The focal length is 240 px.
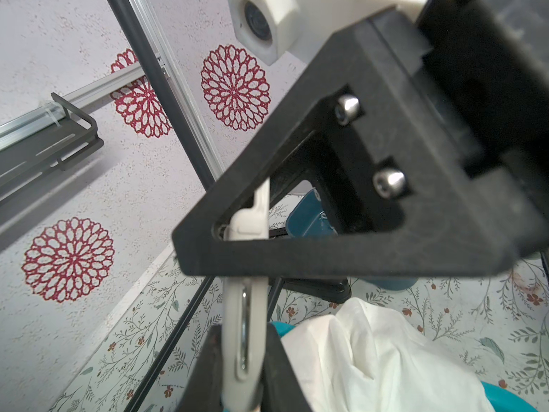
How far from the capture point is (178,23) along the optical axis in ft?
1.813

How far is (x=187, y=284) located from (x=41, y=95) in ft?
1.528

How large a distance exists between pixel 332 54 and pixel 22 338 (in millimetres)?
643

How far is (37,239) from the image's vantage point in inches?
15.93

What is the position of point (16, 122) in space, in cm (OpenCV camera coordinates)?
(-44.1, -13.5, 35.5)

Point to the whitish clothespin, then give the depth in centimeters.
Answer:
(244, 323), 7.2 centimeters

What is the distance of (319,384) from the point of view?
9.65 inches

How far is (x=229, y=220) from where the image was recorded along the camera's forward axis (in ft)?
0.253

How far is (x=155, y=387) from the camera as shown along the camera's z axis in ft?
1.285

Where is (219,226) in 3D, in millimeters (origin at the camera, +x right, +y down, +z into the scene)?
(-19, 6, 77)

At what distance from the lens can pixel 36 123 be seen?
379 millimetres

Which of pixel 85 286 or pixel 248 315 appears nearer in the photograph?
pixel 248 315

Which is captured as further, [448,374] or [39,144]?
[39,144]

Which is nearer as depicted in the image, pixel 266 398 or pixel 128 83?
pixel 266 398

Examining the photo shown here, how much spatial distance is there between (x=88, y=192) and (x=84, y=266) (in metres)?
0.152

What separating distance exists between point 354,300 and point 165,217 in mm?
540

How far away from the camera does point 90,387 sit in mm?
423

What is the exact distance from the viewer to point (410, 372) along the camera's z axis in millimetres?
234
